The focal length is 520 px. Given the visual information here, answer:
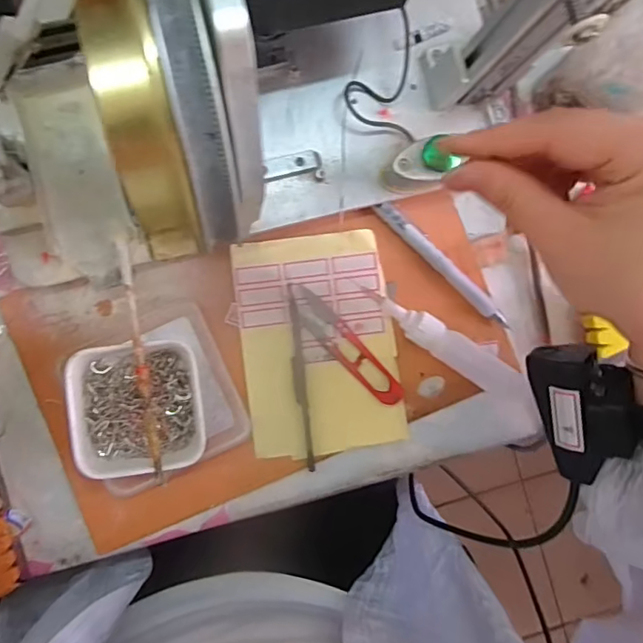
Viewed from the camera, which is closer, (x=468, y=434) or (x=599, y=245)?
(x=599, y=245)

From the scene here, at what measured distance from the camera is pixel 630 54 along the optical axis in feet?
1.090

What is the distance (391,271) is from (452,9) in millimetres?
183

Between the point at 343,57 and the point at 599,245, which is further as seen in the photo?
the point at 343,57

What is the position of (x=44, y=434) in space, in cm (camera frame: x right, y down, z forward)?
(-19.3, 7.8, 33.9)

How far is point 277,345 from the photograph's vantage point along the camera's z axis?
364 millimetres

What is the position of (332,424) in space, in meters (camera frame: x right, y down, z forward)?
(0.006, 0.072, 0.368)

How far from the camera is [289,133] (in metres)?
0.350

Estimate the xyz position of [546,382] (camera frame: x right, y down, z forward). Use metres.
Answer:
(0.118, 0.032, 0.297)

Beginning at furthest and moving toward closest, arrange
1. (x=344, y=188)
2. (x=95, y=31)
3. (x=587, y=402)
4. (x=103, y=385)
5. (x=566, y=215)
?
1. (x=344, y=188)
2. (x=103, y=385)
3. (x=587, y=402)
4. (x=566, y=215)
5. (x=95, y=31)

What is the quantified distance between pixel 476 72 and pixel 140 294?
0.255 metres

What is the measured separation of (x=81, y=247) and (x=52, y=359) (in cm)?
8.2

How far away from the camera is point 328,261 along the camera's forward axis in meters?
0.368

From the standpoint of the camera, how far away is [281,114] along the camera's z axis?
349mm

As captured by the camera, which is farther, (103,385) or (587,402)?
(103,385)

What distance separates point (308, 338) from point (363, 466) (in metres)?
0.100

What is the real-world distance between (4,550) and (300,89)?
369mm

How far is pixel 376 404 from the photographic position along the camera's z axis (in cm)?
37.4

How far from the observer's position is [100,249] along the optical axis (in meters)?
0.323

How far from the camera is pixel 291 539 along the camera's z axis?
58.7 centimetres

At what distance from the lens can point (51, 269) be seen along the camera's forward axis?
323mm

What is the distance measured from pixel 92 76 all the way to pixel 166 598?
373 mm

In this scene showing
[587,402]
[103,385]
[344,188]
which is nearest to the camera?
[587,402]
